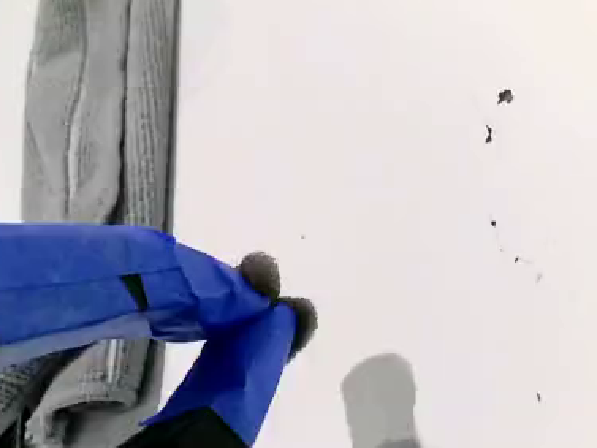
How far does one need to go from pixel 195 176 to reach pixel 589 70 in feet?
0.453

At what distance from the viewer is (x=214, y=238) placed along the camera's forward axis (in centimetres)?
21.5

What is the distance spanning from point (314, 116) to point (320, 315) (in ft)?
0.190

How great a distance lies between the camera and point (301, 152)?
194 millimetres

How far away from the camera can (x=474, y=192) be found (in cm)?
14.3

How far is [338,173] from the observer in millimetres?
179

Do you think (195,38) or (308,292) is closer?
(308,292)

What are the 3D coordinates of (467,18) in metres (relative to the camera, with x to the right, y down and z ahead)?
(0.038, -0.047, 0.161)

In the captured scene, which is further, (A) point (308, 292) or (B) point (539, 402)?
(A) point (308, 292)

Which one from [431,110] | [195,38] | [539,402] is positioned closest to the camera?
[539,402]

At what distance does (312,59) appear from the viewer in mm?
204

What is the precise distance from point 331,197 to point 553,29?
0.065m

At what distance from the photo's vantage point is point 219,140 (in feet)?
0.761

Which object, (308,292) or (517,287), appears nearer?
(517,287)

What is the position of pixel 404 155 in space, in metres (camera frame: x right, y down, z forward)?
(0.024, -0.016, 0.162)

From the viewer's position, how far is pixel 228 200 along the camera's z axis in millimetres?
215

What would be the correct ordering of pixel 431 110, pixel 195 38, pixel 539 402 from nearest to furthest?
pixel 539 402 < pixel 431 110 < pixel 195 38

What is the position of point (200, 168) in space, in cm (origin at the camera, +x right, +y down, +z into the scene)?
(-3.2, -1.8, 23.6)

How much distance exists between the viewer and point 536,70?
141 mm

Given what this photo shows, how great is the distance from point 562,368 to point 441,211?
4.4 cm

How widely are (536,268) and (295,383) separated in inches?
2.60

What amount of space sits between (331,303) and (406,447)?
4.0 cm

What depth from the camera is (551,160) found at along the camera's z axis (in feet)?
0.432
